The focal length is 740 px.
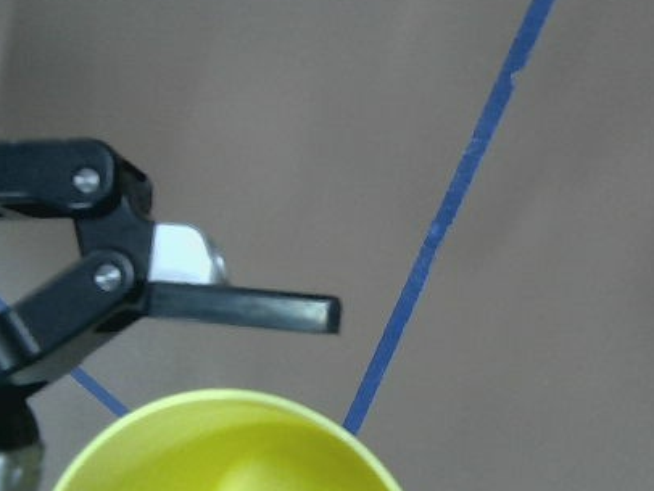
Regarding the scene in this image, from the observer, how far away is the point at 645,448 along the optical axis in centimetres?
31.8

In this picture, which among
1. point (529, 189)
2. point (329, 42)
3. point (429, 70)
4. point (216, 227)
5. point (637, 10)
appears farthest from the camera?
point (216, 227)

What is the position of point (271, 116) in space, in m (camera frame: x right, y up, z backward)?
(-0.031, 0.072, -0.417)

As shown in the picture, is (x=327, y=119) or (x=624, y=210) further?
(x=327, y=119)

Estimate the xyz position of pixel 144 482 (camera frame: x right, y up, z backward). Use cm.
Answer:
(-4.3, -5.6, -17.9)

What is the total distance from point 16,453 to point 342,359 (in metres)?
0.26

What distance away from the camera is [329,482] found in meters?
0.20

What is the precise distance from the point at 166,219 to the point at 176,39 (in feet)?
0.36

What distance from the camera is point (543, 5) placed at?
0.33 meters

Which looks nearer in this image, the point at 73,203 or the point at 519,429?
the point at 73,203

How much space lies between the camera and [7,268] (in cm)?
56.7

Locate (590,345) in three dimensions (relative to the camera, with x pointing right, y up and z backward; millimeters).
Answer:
(118, -45, -328)

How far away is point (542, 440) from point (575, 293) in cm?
7.2

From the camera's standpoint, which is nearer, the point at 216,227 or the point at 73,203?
the point at 73,203

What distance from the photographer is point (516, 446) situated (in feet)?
1.15

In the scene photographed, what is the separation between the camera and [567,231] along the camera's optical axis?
329mm

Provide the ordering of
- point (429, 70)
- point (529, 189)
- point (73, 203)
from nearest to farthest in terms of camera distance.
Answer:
point (73, 203)
point (529, 189)
point (429, 70)

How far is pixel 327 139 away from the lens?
0.40 meters

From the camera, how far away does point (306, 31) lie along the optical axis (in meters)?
0.40

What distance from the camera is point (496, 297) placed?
0.35m

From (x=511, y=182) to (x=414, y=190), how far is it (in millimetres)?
50

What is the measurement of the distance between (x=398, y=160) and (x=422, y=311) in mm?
77

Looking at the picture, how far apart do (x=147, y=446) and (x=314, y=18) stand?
0.28 metres
